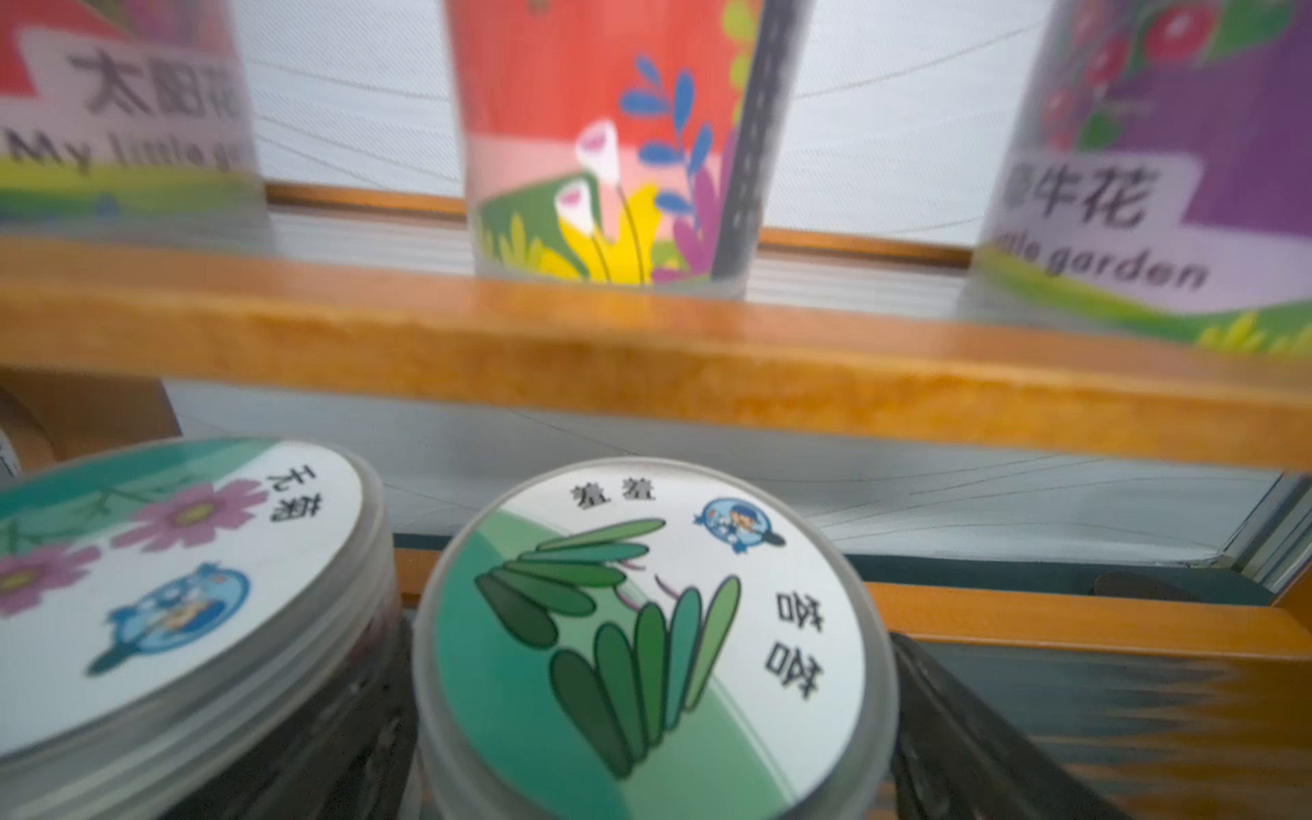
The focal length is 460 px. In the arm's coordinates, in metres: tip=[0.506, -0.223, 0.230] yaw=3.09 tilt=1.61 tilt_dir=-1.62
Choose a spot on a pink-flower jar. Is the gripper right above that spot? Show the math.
Pink-flower jar: at (164, 588)
Spot straight below the gripper: (648, 656)
Gap right in the image ≈ -0.081 m
Gap up in the image ≈ -0.010 m, ignoring height (the point only appears above the landing spot because of the viewpoint)
Image right, in the arm's axes = (cos(yaw), sin(yaw)) = (cos(3.09), sin(3.09)) = (-0.999, 0.052)
Image up, in the arm's axes = (-sin(yaw), cos(yaw)) = (-0.052, -0.999)
Move = gap right × image right + gap up × image up = -0.081 × (-0.999, 0.052) + (-0.010) × (-0.052, -0.999) = (0.081, 0.006) m
New position = tip + move = (0.506, -0.223) + (0.081, 0.006) = (0.587, -0.217) m
Length of the move = √(0.081² + 0.006²) = 0.081 m
Lined up (within 0.02 m)? 0.081 ≥ 0.02, so no
